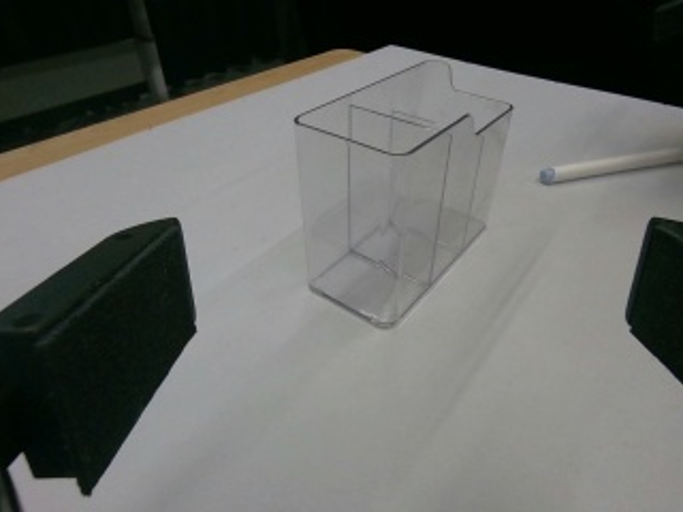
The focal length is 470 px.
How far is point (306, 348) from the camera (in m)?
0.24
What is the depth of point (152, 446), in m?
0.20
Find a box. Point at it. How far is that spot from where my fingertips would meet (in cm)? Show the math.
Where the fingertips would meet: at (398, 236), depth ≈ 10.8 cm
Box: at (378, 265), depth ≈ 23.0 cm
Ahead = object depth - fingertip depth = 23.0 - 10.8 = 12.2 cm
Right of the fingertips ≈ -0.4 cm
Down from the fingertips ≈ 0.9 cm
Straight-line distance = sqrt(ahead^2 + right^2 + down^2) = sqrt(12.2^2 + (-0.4)^2 + 0.9^2) = 12.2 cm
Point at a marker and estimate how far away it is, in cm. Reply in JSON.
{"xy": [596, 167], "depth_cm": 38.7}
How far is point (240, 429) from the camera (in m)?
0.20
